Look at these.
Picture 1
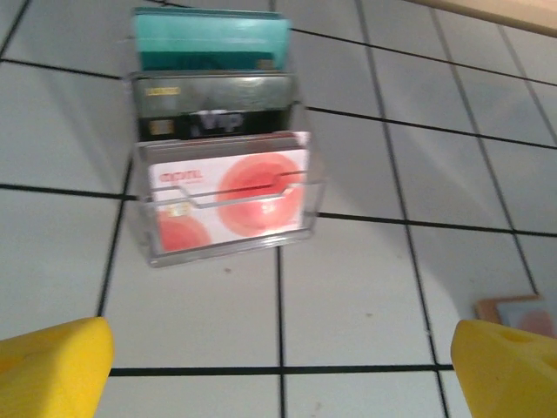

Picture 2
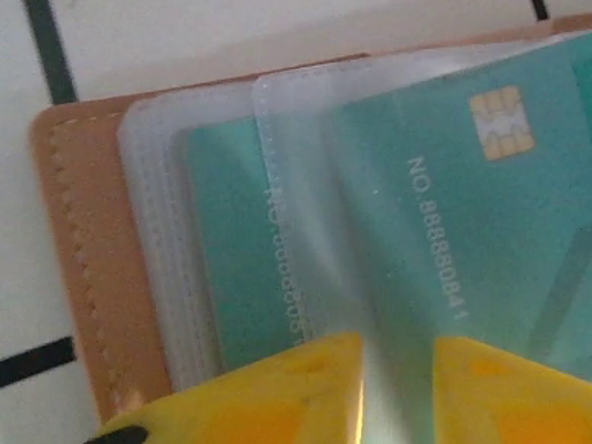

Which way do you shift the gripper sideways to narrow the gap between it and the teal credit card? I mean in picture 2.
Right
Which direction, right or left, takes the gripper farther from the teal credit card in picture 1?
Right
